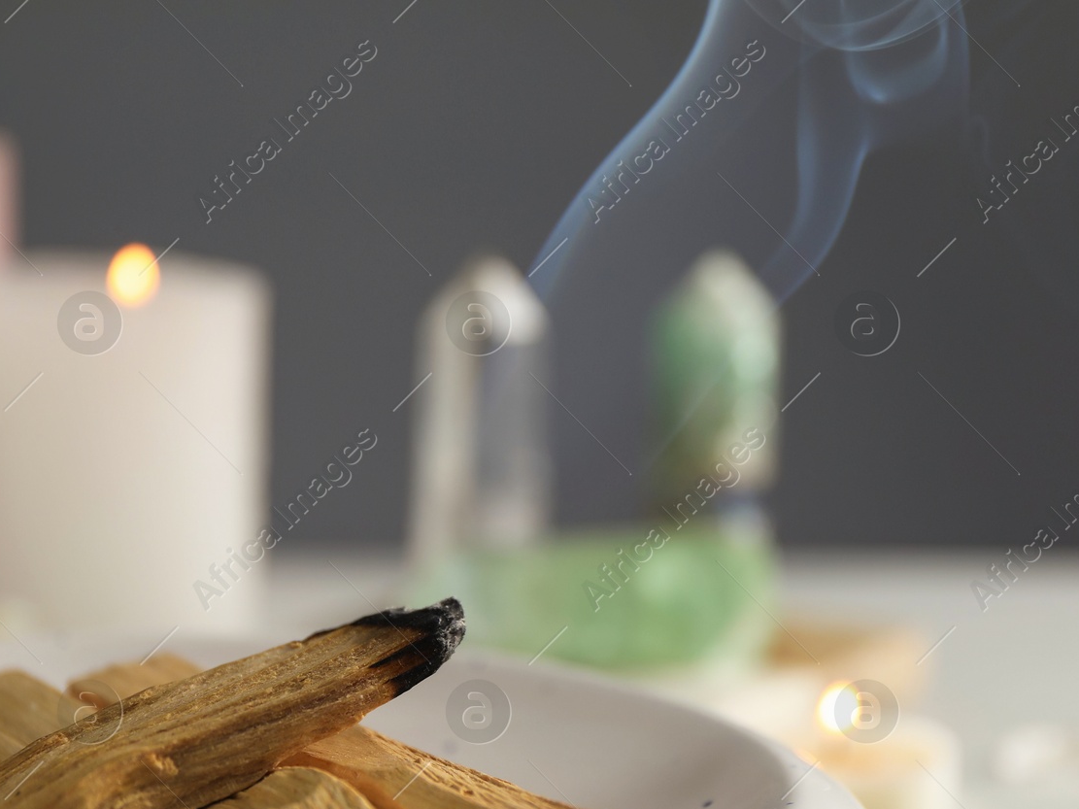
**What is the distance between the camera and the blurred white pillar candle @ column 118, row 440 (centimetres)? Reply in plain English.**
Roughly 50.2 centimetres from the viewpoint.

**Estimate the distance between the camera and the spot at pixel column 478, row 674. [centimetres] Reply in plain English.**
I'd say 33.4 centimetres.

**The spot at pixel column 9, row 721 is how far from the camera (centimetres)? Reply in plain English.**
I'd estimate 30.2 centimetres.

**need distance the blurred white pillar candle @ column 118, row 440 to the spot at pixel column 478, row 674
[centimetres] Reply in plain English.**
It's about 19.9 centimetres.

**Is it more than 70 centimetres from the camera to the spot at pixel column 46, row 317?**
No

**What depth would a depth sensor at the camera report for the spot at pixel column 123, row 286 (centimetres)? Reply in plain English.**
50.0 centimetres.

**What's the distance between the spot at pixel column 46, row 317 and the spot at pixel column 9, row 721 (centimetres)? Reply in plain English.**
approx 21.4 centimetres

